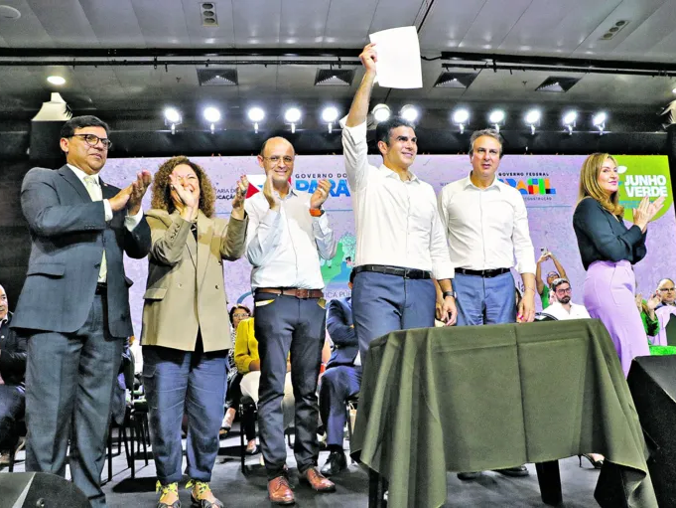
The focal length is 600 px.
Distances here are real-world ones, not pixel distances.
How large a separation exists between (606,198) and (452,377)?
175 centimetres

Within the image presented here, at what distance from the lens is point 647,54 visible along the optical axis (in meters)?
7.08

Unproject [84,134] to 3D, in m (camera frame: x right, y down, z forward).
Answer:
(-1.05, -0.49, 2.49)

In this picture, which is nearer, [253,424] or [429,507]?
[429,507]

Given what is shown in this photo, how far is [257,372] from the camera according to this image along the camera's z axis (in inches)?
171

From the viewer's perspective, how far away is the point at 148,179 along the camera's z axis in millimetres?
2319

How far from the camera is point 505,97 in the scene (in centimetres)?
811

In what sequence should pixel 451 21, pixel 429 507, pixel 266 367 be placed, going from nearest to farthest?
pixel 429 507, pixel 266 367, pixel 451 21

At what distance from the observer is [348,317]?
13.2 feet

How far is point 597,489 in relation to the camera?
1978mm

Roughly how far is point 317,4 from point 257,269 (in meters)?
3.91

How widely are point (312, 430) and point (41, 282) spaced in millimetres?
1315

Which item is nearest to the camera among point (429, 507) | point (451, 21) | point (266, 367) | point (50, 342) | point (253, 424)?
point (429, 507)

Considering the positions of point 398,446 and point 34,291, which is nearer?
point 398,446

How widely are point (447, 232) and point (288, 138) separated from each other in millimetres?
4603

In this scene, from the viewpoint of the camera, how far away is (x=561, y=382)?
66.3 inches

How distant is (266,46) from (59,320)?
5.15m

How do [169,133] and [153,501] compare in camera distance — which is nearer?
[153,501]

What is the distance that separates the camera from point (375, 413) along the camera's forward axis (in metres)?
1.65

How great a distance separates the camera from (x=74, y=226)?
229cm

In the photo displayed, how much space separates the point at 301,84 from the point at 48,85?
10.0ft

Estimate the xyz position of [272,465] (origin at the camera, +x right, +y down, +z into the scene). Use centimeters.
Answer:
(-28, 91, 257)

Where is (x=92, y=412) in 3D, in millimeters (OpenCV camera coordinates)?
(-946, 610, 2324)
